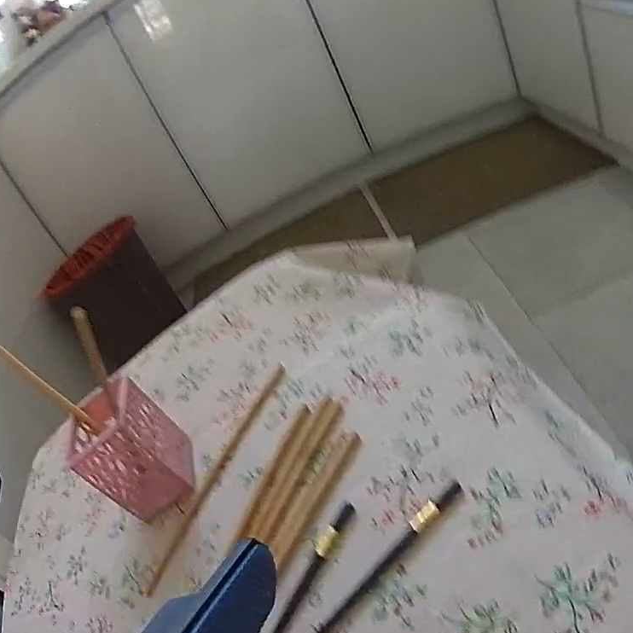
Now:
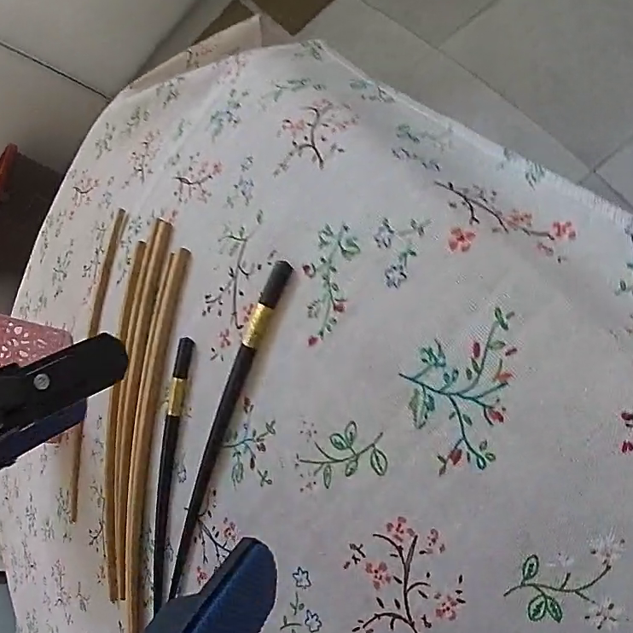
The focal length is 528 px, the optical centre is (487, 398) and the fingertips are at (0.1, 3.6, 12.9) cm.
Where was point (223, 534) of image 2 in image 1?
out of view
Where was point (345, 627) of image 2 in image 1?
out of view
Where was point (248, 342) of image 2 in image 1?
[417, 528]
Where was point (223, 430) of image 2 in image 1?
[372, 581]
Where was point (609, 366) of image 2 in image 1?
out of view
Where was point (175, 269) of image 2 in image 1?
[346, 446]
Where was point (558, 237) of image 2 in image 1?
out of view
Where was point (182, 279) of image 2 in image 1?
[349, 456]
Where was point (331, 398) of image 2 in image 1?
[480, 583]
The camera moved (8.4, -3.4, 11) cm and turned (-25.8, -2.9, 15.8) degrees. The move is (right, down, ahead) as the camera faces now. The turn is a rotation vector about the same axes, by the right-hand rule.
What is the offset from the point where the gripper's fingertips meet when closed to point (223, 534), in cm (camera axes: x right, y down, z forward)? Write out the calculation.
Same point in image 1: out of view, so can't triangulate
Estimated depth: about 22.3 cm
Right of the camera: about -12.6 cm
Down from the camera: about 6.5 cm
From the fingertips = (right, down, depth) - fingertips = (-12.6, 6.5, 22.3) - (0.1, 3.6, 12.9) = (-12.7, 2.9, 9.4) cm
Would closing now pinch that exact spot? no
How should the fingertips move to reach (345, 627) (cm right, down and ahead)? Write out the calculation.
Same point in image 1: out of view, so can't triangulate
Estimated depth: about 18.9 cm
Right of the camera: about -5.6 cm
Down from the camera: about 9.0 cm
From the fingertips = (right, down, depth) - fingertips = (-5.6, 9.0, 18.9) - (0.1, 3.6, 12.9) = (-5.7, 5.4, 6.0) cm
Would closing now pinch that exact spot? no
